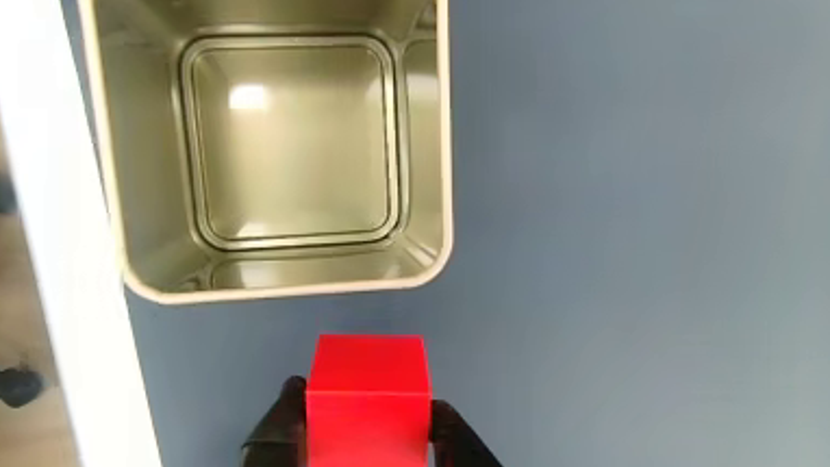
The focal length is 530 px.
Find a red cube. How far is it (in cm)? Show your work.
Location: (346, 411)
Opposite edges: (307, 412), (429, 412)
Apparent size = 429 - 307 = 122 px
Actual size ≈ 3.1 cm
Depth = focal length * actual size / apparent size = 530 * 3.1 / 122 = 13.5 cm
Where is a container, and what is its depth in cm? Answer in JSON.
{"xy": [268, 74], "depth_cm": 19.0}
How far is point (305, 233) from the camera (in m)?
0.20
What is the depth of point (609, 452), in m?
0.25
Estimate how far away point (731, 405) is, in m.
0.25
